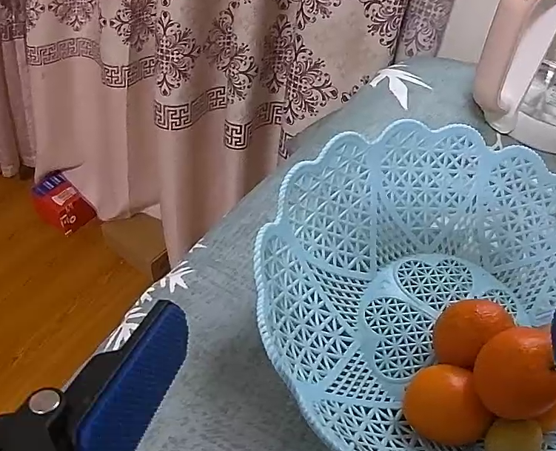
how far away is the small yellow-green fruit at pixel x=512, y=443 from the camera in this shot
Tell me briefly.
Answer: About 15.4cm.
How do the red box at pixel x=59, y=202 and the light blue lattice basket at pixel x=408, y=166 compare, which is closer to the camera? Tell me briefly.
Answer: The nearer one is the light blue lattice basket.
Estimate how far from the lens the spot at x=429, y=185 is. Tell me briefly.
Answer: Roughly 26.4cm from the viewpoint.
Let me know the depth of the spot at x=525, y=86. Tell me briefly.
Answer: Depth: 34.7cm.
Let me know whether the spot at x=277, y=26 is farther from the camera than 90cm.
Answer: No.
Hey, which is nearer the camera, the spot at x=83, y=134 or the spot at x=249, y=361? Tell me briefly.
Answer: Looks like the spot at x=249, y=361.
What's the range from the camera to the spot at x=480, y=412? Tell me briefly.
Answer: The depth is 16.5cm.
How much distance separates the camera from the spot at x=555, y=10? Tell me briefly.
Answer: About 29.5cm.
